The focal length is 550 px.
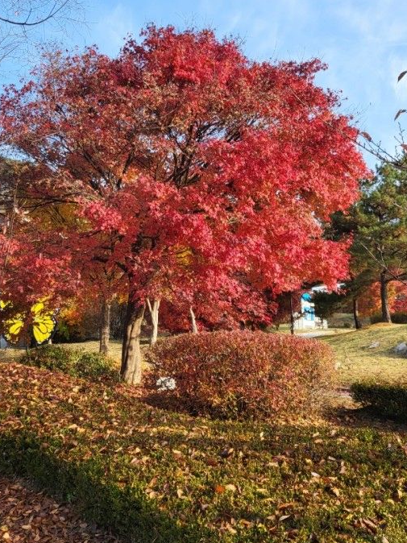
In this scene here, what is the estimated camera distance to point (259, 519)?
11.4 feet

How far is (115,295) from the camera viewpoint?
11328 mm

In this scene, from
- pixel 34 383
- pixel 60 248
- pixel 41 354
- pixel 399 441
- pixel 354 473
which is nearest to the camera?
pixel 354 473

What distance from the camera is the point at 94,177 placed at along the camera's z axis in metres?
9.82

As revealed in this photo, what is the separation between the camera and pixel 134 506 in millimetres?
3854

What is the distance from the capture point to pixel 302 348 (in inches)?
299

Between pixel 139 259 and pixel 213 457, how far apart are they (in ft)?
14.2

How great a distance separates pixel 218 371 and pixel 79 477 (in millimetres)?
3172

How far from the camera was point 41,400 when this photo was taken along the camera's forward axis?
20.6 ft

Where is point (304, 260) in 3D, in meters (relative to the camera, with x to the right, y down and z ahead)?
(1.83, -0.21, 9.98)

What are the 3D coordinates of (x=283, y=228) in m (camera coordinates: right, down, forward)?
(1.31, -0.71, 8.96)

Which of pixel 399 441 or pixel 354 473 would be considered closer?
pixel 354 473

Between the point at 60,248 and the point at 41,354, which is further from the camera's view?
the point at 41,354

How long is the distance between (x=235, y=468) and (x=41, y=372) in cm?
445

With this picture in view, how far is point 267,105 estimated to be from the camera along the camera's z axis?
29.3 feet

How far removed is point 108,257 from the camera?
916 cm

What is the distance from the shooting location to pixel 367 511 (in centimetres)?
357

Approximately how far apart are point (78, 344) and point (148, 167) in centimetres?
1025

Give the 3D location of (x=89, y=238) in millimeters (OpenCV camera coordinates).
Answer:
(-1929, -569, 9174)

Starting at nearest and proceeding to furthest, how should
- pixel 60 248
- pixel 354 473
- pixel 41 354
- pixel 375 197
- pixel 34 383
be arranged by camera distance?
pixel 354 473 < pixel 34 383 < pixel 60 248 < pixel 41 354 < pixel 375 197

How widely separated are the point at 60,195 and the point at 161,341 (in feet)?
11.7

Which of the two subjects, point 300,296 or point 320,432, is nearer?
point 320,432

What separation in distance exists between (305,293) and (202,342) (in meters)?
15.0
